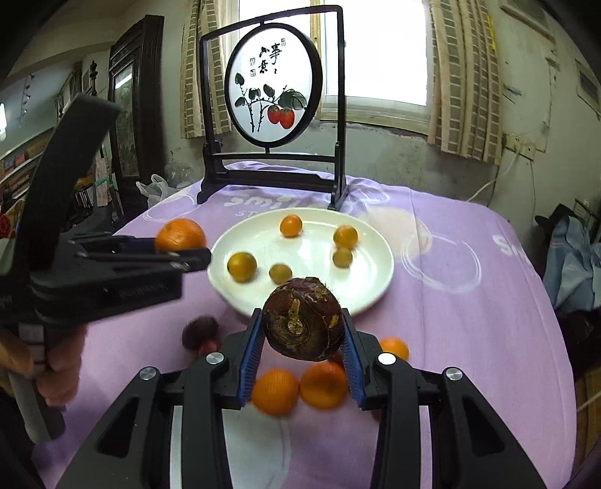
I want to know how far the dark brown wrinkled fruit @ (302, 324) is from the camera.
3.9 in
Estimate the distance from the camera to the plate @ (379, 271).
11.9 in
So how far away from us is the spot at (271, 368) in this picture?
8.4 in
Is it the spot at (353, 196) or the spot at (301, 283) that's closer to the camera?
the spot at (301, 283)
Is the camera closer to the spot at (268, 347) than to the spot at (408, 250)? (Y/N)
Y
The spot at (459, 305) — depth?
10.0 in
Tell me how far into the scene the spot at (238, 350) sits, measured from the camera.
3.3 in
